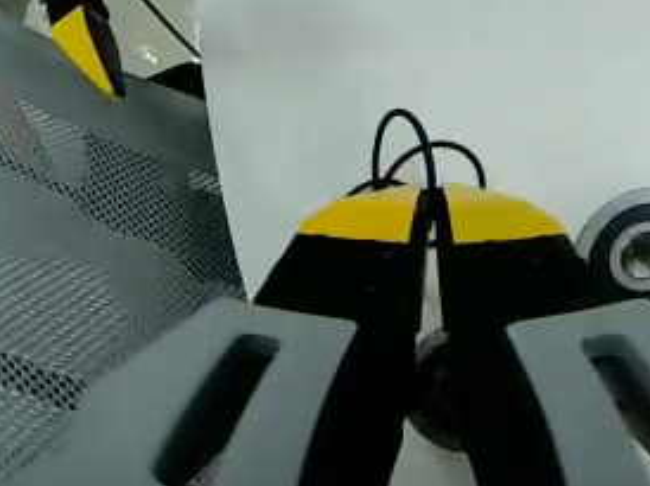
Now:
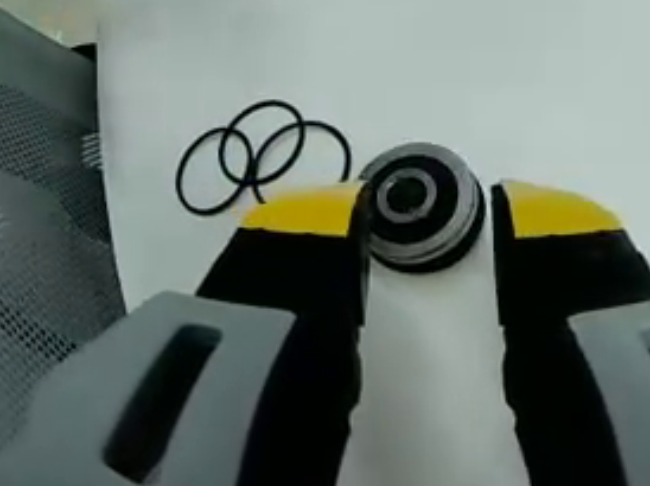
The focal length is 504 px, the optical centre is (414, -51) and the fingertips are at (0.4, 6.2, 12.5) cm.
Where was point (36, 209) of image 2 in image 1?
[149, 269]
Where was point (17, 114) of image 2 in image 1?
[116, 166]
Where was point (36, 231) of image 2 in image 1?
[153, 296]
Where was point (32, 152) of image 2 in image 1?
[138, 205]
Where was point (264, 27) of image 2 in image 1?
[369, 43]
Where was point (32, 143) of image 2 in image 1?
[135, 194]
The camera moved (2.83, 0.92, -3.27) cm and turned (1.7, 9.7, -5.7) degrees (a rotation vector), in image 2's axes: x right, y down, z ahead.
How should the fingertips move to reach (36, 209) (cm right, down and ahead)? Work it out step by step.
In image 1: (149, 269)
Lens distortion: large, but it mostly cancels out here
With the camera's turn undone = (149, 269) rotated by (-1.7, -9.7, 5.7) degrees = (-17, 295)
Shift in y = 295 - 209 = 86 px
Pixels from centre = 295 - (-51) = 346 px
Depth = (focal length * move down - pixels from centre * move ahead) / shift = (504 * 0.92 - 346 * (-3.27)) / 86 = (463.68 - (-1131.42)) / 86 = 1595.1 / 86 = 18.5 cm
Right of the camera ~ -20.2 cm
Down from the camera ~ 14.0 cm
Offset = (right, down, depth) - fingertips = (-20.2, 14.0, 18.5) - (0.4, 6.2, 12.5) = (-20.6, 7.8, 6.0) cm
Between the fingers? no
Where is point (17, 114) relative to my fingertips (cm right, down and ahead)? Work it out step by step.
In image 1: (116, 166)
Lens distortion: too large to triangulate
Depth by eye ~ 21.8 cm
Right of the camera ~ -23.6 cm
Down from the camera ~ 9.9 cm
Offset = (right, down, depth) - fingertips = (-23.6, 9.9, 21.8) - (0.4, 6.2, 12.5) = (-24.0, 3.7, 9.3) cm
Between the fingers? no
